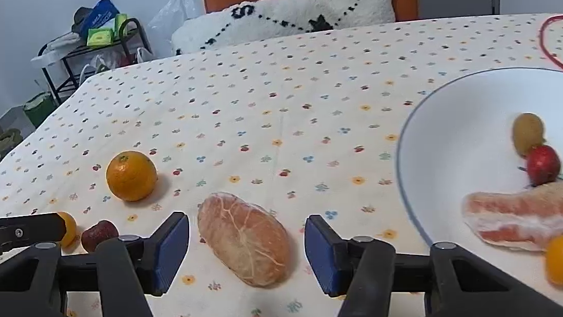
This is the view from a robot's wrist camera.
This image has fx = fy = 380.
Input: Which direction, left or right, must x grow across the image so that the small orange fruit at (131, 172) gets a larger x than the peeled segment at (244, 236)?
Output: Left.
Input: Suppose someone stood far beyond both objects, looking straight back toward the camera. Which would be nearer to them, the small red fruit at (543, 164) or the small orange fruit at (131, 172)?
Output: The small orange fruit.
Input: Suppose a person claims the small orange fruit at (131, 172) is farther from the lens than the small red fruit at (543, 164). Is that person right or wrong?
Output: Right.
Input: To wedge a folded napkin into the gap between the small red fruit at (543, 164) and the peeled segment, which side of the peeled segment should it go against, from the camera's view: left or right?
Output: Right.
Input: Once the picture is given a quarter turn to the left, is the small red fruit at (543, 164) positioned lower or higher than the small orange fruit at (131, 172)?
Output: Higher.
